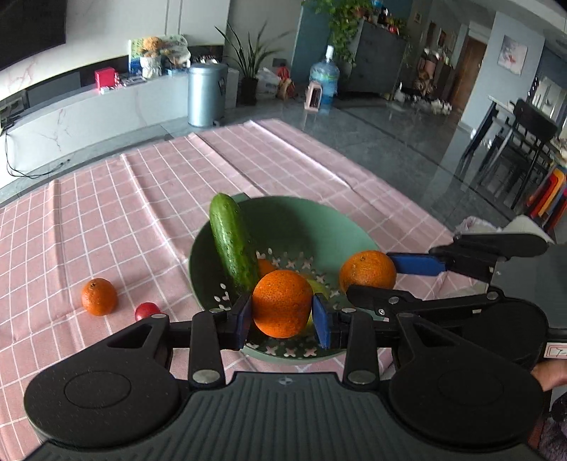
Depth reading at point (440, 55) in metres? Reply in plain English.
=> The photo places point (440, 55) at a depth of 3.54 metres.
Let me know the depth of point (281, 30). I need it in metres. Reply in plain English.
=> Point (281, 30) has a depth from the camera of 1.83 metres.
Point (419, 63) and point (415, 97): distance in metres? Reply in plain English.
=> Between point (419, 63) and point (415, 97), the distance is 0.79 metres.
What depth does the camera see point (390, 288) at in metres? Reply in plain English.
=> From where the picture was taken, point (390, 288) is about 0.19 metres away.
